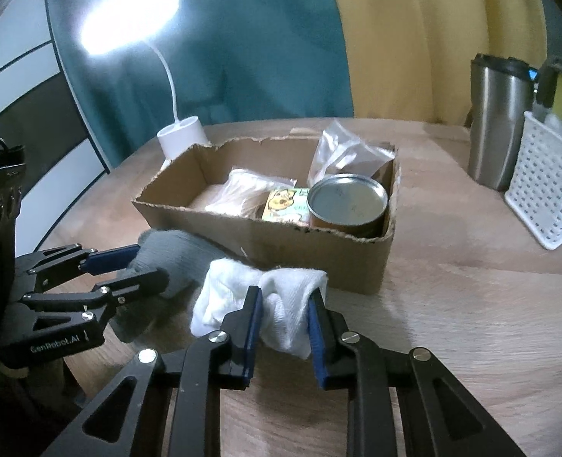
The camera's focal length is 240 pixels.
Operator: Please determine how far apart the spot at (151, 91) and the spot at (384, 56) are. Answer in centimetres.
Robot: about 59.8 centimetres
Operator: Any idea how far the spot at (143, 311) is from the spot at (95, 263) in centimetres?
Robot: about 6.0 centimetres
Operator: What is the depth value of the spot at (244, 184) in centimetres?
Robot: about 25.0 centimetres
Operator: Work out how far the spot at (244, 184) is from the spot at (335, 195). Answer in centimetres.
Robot: about 12.3 centimetres
Operator: Give me the depth of the spot at (432, 198). Answer in centimetres.
Robot: about 22.4 centimetres
